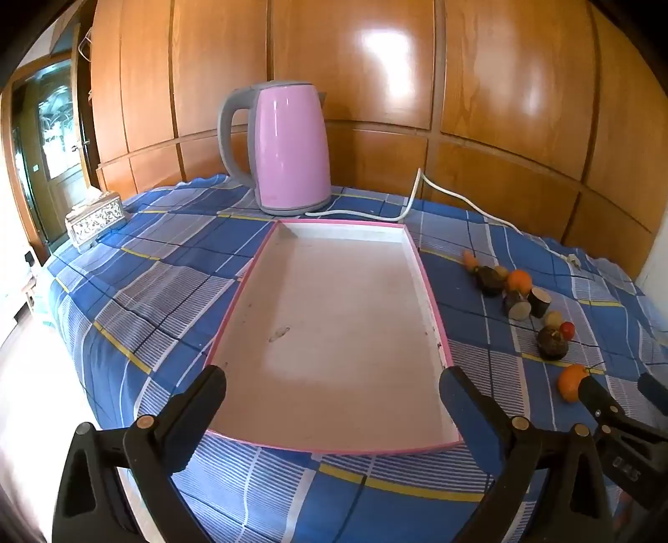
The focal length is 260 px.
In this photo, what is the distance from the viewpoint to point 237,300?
227mm

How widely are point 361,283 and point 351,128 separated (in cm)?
38.4

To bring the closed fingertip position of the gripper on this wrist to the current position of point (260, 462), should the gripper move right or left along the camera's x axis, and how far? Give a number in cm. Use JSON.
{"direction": "left", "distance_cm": 4.9}

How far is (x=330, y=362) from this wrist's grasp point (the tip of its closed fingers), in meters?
0.079

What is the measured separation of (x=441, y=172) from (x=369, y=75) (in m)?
0.255

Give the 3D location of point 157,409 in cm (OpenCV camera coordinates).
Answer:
(-15.0, 10.3, 16.6)

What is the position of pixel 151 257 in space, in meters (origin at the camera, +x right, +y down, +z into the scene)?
(-0.299, -0.054, 0.348)

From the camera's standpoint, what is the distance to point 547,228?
16.61 inches

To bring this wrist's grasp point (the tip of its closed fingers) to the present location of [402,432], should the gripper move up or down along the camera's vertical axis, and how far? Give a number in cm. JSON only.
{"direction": "down", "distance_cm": 6.6}

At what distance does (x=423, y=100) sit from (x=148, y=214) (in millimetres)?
679

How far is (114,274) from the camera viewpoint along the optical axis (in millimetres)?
316

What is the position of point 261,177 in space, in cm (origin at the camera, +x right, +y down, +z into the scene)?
(-11.7, -18.9, 39.0)

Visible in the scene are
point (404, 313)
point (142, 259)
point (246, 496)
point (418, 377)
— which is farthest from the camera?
point (142, 259)

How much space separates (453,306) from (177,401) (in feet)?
0.896

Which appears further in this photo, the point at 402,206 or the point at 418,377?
the point at 402,206

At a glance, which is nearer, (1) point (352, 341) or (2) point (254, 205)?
(1) point (352, 341)

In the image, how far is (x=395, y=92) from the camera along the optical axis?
38.6cm

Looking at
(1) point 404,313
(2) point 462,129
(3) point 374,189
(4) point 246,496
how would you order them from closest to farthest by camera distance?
(4) point 246,496, (1) point 404,313, (2) point 462,129, (3) point 374,189

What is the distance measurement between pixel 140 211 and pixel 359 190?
1.907 feet

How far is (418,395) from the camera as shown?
18.0 centimetres

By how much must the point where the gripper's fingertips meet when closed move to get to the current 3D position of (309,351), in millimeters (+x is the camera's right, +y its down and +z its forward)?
(-19, 17, 83)

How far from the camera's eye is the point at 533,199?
40.4 cm

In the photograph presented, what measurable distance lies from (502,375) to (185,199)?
0.717m

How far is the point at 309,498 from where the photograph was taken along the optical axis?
12.9cm

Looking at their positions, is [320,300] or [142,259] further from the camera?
[142,259]

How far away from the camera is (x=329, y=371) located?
19.9cm

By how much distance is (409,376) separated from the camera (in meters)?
0.194
